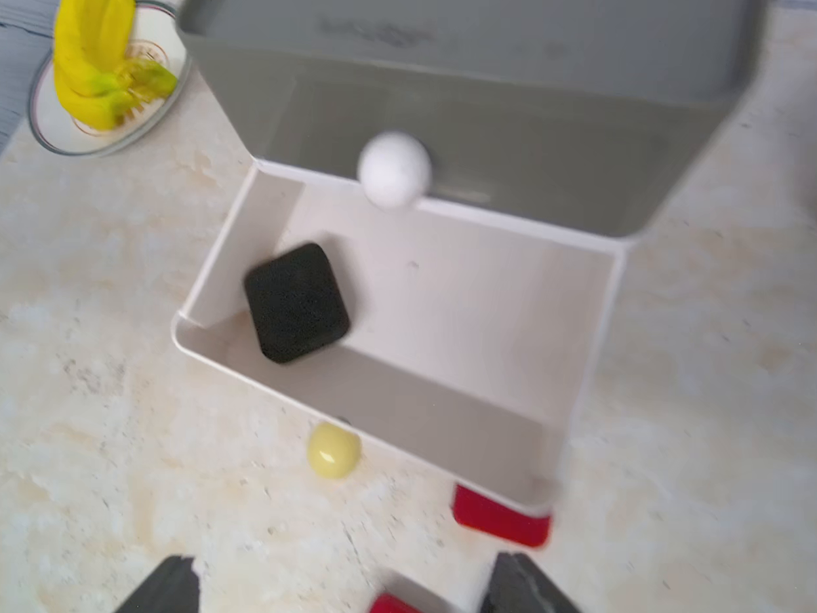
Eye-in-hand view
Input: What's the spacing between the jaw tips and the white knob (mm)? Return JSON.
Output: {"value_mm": 127}
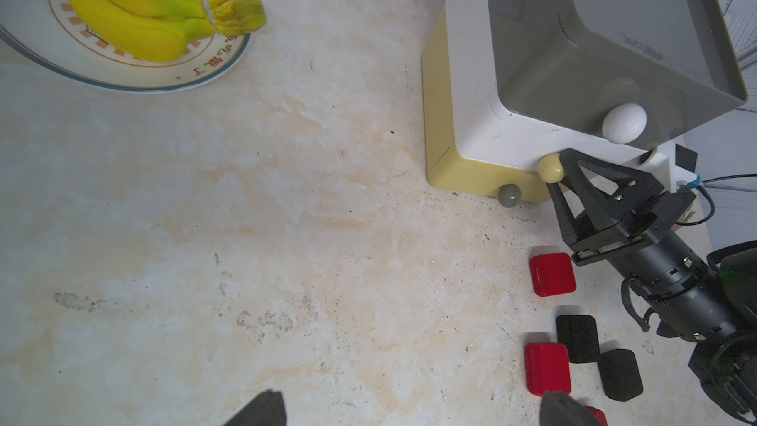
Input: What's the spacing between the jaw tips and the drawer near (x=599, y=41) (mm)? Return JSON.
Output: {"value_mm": 220}
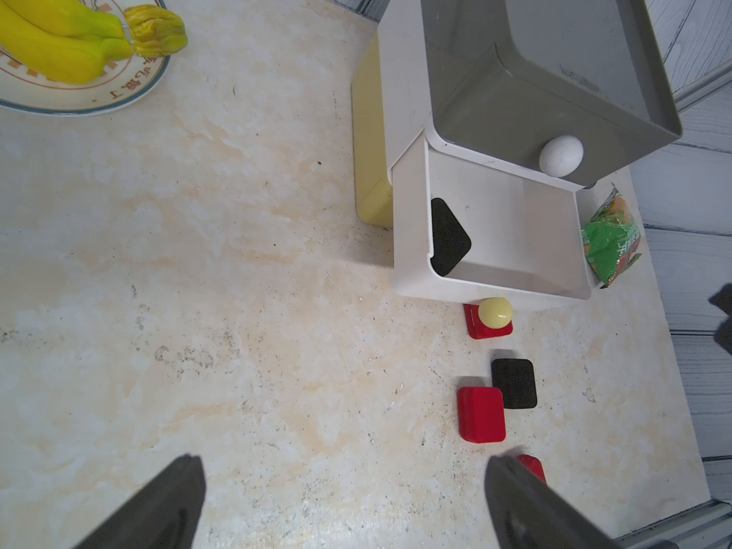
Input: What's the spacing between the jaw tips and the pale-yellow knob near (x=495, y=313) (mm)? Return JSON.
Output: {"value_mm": 259}
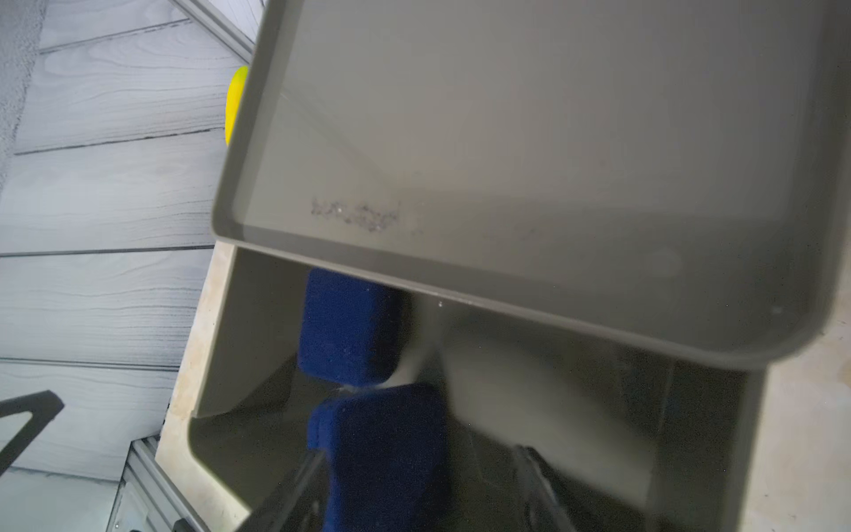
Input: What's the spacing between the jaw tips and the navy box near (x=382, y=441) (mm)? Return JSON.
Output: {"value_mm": 18}
